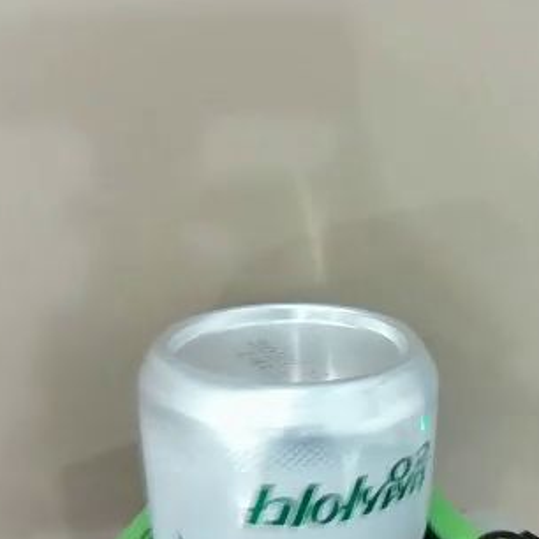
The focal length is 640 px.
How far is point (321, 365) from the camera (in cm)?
10.8
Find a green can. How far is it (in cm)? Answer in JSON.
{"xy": [289, 497], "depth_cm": 8.6}
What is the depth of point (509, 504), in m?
0.156
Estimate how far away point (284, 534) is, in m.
0.087
